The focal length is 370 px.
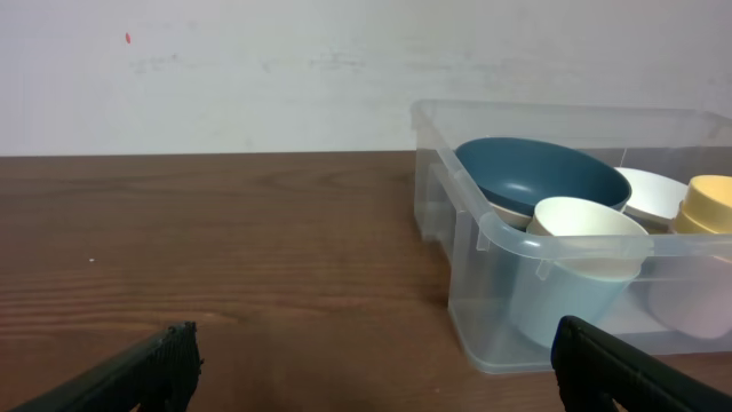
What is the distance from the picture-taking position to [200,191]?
48.9 centimetres

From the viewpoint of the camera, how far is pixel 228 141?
57.9 centimetres

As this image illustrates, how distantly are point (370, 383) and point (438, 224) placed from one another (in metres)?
0.20

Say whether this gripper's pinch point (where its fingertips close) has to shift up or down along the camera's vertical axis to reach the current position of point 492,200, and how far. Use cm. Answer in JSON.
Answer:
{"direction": "up", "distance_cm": 3.8}

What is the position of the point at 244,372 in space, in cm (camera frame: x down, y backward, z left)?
(12.2, -27.0, 9.1)

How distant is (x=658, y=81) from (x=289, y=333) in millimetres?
728

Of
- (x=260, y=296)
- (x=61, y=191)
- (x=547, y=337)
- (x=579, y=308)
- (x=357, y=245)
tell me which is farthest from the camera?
(x=61, y=191)

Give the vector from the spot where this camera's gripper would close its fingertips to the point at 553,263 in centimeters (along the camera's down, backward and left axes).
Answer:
(-0.1, -11.3, -10.5)

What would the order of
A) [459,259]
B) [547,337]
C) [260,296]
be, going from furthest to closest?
[260,296], [459,259], [547,337]

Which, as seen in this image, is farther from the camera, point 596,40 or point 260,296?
point 596,40

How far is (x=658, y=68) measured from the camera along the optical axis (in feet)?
2.04

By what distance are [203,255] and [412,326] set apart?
222 millimetres

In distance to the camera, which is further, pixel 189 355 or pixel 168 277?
pixel 168 277

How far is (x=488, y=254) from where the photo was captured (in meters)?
0.23

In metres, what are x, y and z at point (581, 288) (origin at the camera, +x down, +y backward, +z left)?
(0.051, -0.229, -0.133)

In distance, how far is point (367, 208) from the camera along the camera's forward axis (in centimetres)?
47.5

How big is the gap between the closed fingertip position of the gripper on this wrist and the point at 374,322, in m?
0.23

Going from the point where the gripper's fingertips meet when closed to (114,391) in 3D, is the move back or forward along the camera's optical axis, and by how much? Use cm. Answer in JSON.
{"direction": "back", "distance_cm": 3.0}

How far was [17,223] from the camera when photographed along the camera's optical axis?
15.98 inches

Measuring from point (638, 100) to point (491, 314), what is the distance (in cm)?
61.3

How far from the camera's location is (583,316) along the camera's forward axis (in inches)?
9.69

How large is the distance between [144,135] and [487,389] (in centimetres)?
56.5

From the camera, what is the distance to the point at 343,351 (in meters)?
0.29

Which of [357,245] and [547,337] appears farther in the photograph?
[357,245]

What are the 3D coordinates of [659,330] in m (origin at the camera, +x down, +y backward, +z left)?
(0.093, -0.275, -0.217)

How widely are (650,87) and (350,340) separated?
2.238ft

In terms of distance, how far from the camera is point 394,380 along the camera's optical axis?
27.3 centimetres
